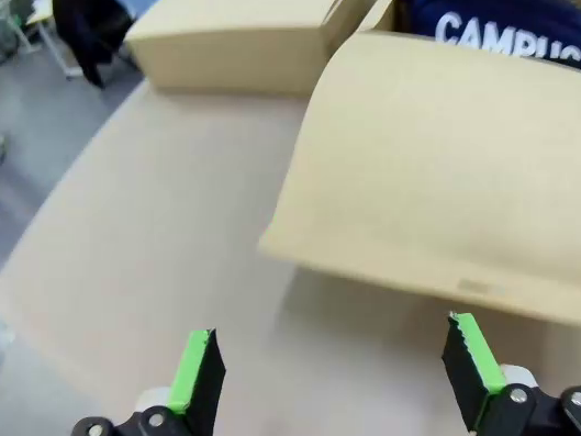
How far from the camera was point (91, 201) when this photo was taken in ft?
1.277

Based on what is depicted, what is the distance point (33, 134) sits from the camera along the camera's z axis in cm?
195.7

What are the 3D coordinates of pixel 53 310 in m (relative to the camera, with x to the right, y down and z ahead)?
(-0.224, 0.084, 0.321)

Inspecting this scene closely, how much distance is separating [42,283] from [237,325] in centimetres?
22.4

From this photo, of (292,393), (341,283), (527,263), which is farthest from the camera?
(341,283)

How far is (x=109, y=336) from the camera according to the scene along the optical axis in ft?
0.958

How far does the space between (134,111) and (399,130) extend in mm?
357

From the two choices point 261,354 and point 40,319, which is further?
point 40,319

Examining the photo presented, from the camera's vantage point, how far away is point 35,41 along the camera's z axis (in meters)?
2.972

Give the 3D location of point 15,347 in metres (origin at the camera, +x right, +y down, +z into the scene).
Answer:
(-1.025, 0.466, 1.172)

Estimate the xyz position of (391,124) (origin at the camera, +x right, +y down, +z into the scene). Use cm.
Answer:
(6.1, -5.7, 23.4)

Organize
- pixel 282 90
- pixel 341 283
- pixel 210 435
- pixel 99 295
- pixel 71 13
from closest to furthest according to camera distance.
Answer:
1. pixel 210 435
2. pixel 341 283
3. pixel 99 295
4. pixel 282 90
5. pixel 71 13

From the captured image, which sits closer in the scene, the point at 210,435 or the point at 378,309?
the point at 210,435

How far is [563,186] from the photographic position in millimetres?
177

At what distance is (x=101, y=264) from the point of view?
337 millimetres

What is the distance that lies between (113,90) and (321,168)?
205.7 centimetres

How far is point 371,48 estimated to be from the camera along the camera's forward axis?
0.278 metres

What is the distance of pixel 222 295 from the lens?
290mm

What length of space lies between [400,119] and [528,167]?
8.3 cm

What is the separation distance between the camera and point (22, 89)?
7.956 ft

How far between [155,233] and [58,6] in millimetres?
1972

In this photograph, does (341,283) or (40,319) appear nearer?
(341,283)

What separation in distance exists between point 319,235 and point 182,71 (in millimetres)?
305
